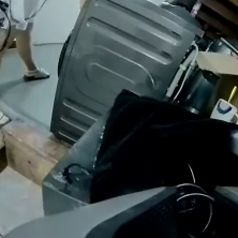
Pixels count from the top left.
camera range to pixel 116,84: 782 mm
camera range to pixel 143,53: 683 mm
camera range to pixel 143,72: 717 mm
camera range to pixel 76,63: 803 mm
